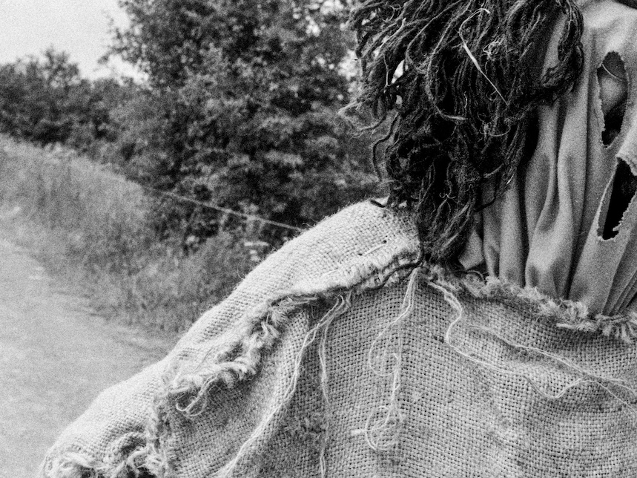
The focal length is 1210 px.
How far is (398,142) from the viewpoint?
1288 millimetres

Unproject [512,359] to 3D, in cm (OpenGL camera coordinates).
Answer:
(20, -12, -121)

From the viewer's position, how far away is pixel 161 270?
9845 mm

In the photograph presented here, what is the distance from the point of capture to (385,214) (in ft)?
4.30

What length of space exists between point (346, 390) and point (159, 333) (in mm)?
7950

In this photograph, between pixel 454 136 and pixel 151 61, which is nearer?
pixel 454 136

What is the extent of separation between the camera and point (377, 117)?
4.50ft

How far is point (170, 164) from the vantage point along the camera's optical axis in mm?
10340

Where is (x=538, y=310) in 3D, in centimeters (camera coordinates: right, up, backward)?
(22, -7, -121)

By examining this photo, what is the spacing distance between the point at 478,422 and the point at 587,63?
1.20 ft

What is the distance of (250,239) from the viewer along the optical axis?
28.9 feet

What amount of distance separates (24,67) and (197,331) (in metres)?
33.1

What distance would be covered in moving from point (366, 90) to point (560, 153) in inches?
10.8

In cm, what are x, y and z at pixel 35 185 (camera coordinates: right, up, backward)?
(-386, 73, -1658)

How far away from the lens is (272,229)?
31.0ft

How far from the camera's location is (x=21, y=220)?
640 inches

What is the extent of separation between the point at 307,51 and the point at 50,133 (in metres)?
23.6

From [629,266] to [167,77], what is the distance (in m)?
9.45

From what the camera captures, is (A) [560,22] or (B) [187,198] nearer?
(A) [560,22]

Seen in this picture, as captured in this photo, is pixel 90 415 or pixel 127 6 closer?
pixel 90 415

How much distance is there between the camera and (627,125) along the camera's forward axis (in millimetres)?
1160
